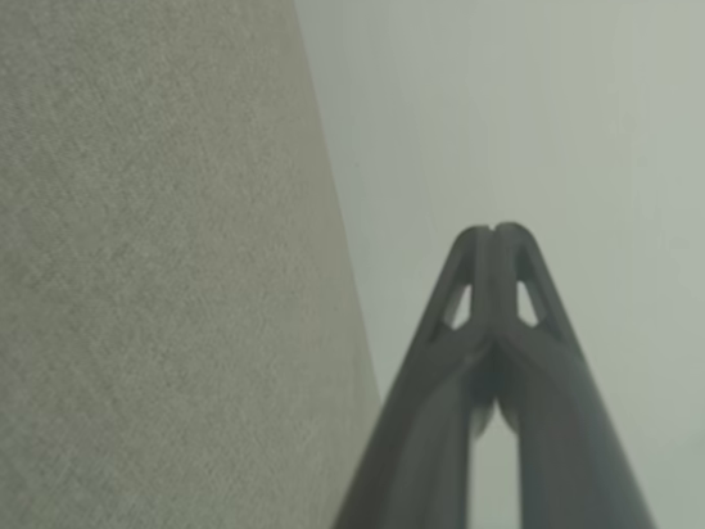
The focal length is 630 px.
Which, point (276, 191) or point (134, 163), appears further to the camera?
point (276, 191)

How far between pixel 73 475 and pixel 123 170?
9.1 centimetres

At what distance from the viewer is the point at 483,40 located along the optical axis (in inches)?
22.59

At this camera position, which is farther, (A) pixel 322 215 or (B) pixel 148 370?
(A) pixel 322 215

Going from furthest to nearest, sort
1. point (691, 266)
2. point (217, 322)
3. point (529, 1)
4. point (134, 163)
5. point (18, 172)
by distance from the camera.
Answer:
1. point (691, 266)
2. point (529, 1)
3. point (217, 322)
4. point (134, 163)
5. point (18, 172)

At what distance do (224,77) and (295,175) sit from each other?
3.24 inches

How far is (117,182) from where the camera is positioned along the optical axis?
0.217 metres

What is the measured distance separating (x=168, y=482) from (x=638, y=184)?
21.66 inches

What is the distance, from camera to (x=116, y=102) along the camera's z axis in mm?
214

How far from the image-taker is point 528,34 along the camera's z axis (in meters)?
0.558

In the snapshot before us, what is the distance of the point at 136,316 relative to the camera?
0.759 ft

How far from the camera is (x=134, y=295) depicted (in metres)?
0.229

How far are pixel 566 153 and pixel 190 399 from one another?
49.0cm

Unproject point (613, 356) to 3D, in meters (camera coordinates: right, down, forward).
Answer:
(0.344, 0.128, 0.808)

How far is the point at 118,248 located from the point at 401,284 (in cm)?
60.6

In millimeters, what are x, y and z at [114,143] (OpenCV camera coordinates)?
(-72, -38, 215)

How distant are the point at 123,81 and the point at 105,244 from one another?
5.2 centimetres

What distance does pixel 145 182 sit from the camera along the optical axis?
0.229 metres

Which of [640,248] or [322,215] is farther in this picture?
[640,248]

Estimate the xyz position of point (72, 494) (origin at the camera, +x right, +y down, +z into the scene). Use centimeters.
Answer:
(-7.9, 6.6, 21.3)

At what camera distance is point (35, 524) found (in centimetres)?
20.2

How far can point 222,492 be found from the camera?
0.948ft

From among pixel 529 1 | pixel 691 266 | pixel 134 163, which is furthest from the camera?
pixel 691 266
